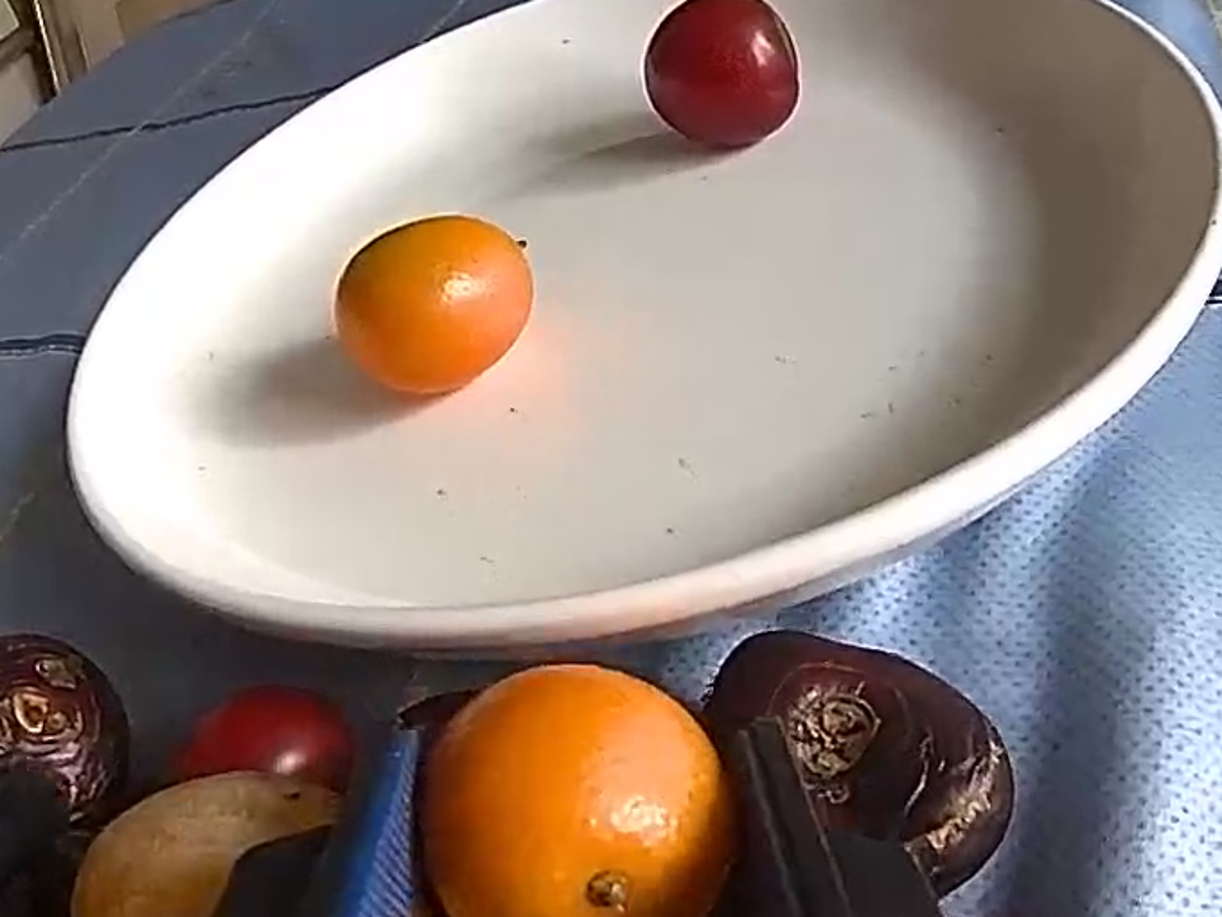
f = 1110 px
Horizontal direction for moving the small orange fruit at [428, 299] to the red fruit at [717, 63]? (left/right)
1. right
2. left
1
Is the width of the small orange fruit at [428, 299] shorter than 0.09 m?
1. Yes
2. No
1
Compared to the red fruit at [717, 63], is the red cherry tomato at [268, 729] more to the left or to the right in this photo?
1. right
2. left
2
relative to the small orange fruit at [428, 299], is the red fruit at [717, 63] down or up in the photo
1. up
2. down
1
which direction in depth does the red cherry tomato at [268, 729] travel to get to the red fruit at [717, 63]: farther from the camera or closer to it?
1. farther
2. closer
1
The small orange fruit at [428, 299] is the goal: which vertical direction on screen gets the red cherry tomato at [268, 729] there?
1. down
2. up
2
